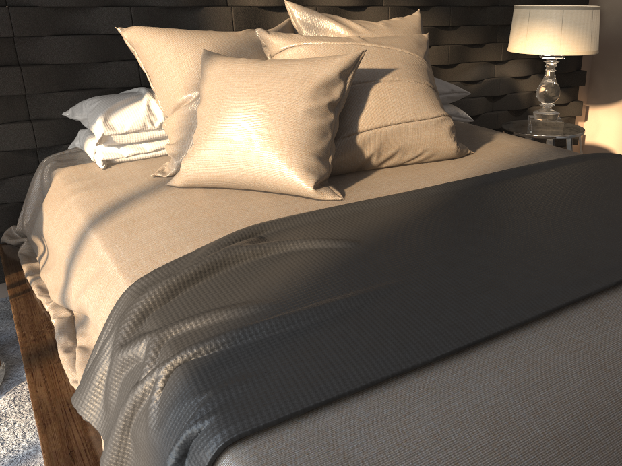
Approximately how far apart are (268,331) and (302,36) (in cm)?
121

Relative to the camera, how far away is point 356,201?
5.24 ft

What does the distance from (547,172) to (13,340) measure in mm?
1902

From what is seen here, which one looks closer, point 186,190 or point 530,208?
point 530,208

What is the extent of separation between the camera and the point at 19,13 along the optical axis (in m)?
2.19

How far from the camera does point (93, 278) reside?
147 centimetres

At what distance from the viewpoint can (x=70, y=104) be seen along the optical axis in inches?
92.9

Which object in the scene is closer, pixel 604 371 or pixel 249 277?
pixel 604 371

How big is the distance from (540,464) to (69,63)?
2.15m

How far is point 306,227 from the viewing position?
1.38 metres

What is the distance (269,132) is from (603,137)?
310cm

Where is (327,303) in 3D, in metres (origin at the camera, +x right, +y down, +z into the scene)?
(0.03, 0.12, 1.05)

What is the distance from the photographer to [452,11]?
9.96 ft

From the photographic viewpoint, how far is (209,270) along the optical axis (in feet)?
3.96

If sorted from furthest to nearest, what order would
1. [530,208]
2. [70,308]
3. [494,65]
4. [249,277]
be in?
[494,65] > [70,308] > [530,208] > [249,277]

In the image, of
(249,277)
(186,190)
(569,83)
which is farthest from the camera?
(569,83)

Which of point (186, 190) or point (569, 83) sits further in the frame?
point (569, 83)

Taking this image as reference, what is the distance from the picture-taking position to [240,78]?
1.68m

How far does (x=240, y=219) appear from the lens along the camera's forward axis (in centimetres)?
151

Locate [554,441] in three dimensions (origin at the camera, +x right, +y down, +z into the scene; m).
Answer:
(0.35, 0.30, 0.82)

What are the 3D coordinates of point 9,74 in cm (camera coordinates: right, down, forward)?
(-106, -56, 224)

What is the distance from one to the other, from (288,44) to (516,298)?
120 cm

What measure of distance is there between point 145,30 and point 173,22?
0.51 meters
